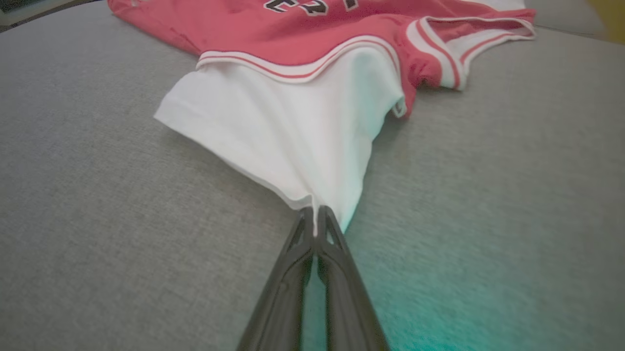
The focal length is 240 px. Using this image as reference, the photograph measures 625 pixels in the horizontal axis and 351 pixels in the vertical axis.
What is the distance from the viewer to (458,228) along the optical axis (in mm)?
103

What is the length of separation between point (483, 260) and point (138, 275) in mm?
146

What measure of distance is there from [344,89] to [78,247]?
152 mm

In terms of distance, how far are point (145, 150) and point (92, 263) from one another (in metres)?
0.066

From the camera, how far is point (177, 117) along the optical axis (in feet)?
0.441

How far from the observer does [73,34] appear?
0.260 m

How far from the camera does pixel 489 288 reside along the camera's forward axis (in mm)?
90

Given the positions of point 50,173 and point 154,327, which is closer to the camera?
point 154,327

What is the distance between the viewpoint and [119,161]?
0.447 feet

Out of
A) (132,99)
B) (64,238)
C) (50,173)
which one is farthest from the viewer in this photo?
(132,99)

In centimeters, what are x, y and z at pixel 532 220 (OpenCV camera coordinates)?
(9.6, 1.1, 10.3)

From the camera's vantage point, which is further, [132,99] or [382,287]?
[132,99]

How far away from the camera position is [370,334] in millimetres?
55

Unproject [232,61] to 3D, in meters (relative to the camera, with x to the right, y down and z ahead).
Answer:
(-0.052, -0.086, 0.153)

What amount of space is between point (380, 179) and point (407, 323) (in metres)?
0.063

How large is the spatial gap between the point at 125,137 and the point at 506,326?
212 mm

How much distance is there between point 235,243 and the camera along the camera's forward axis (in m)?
0.106

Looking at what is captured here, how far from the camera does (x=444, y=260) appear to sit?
0.097 metres

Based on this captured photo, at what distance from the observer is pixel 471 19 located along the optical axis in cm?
21.0

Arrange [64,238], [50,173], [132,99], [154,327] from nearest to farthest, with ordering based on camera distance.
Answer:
1. [154,327]
2. [64,238]
3. [50,173]
4. [132,99]

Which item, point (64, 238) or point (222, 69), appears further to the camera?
point (222, 69)

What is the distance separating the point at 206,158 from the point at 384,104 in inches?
3.91

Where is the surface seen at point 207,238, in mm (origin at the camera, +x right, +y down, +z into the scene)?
(-48, 20, 109)
